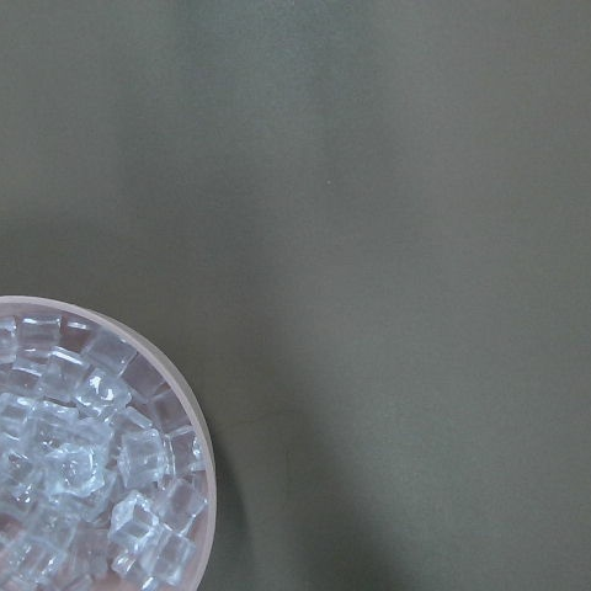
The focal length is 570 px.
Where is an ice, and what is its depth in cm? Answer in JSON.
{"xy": [179, 504], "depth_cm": 31.2}
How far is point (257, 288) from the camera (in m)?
0.36
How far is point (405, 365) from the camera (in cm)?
35.6
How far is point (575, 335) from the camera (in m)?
0.34
